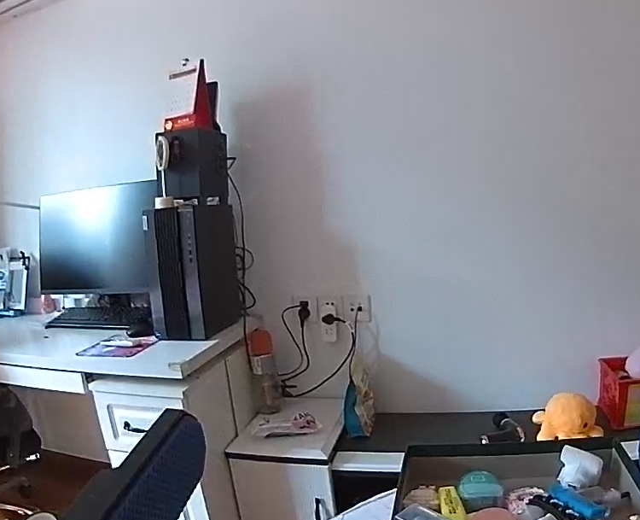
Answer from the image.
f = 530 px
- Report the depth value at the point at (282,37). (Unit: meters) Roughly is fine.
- Its depth is about 1.6 m.
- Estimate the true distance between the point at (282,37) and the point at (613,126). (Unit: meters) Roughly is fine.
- My estimate is 1.1 m.
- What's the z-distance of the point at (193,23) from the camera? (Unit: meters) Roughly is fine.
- Approximately 1.7 m.
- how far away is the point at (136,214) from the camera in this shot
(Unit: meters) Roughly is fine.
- Estimated at 1.6 m.
